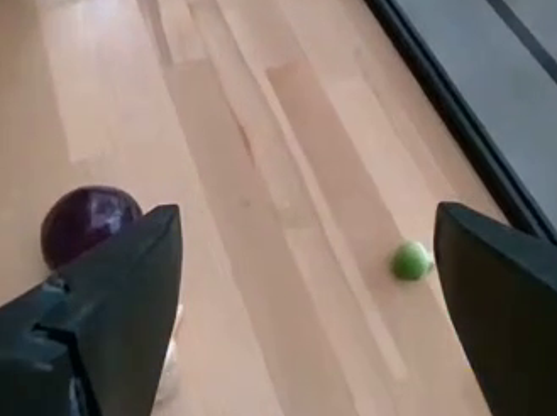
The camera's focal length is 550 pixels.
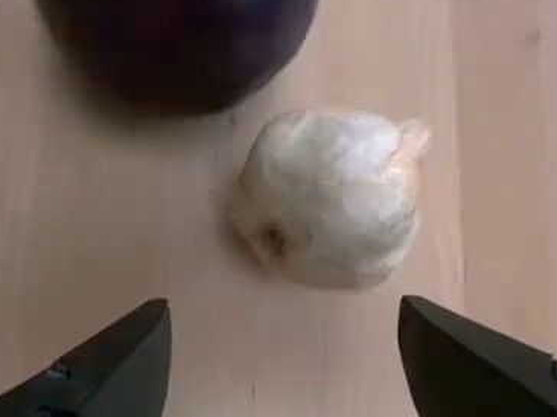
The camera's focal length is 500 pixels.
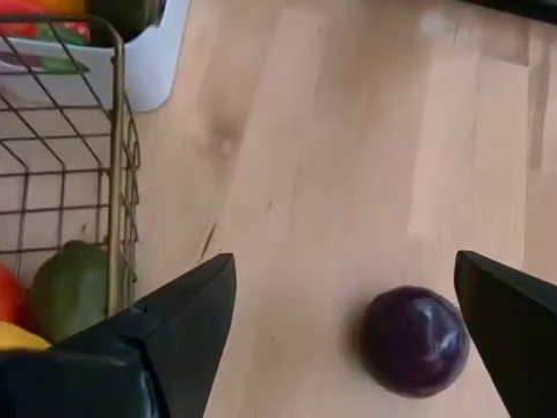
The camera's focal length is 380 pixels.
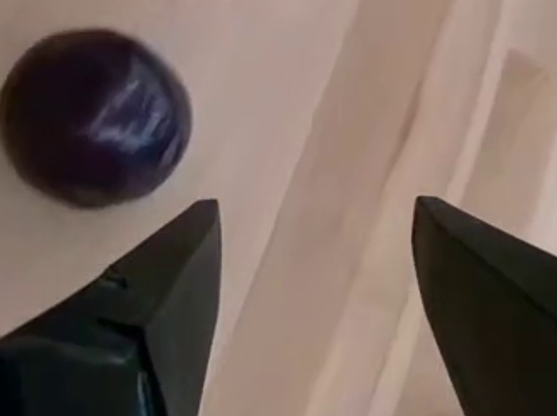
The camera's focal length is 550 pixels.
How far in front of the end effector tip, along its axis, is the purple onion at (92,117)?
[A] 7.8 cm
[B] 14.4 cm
A
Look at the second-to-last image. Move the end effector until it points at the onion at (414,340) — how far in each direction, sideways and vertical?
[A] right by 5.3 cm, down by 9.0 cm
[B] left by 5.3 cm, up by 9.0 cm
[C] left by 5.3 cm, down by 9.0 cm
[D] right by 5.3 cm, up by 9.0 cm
A
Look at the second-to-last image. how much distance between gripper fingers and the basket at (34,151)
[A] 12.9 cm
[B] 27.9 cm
B
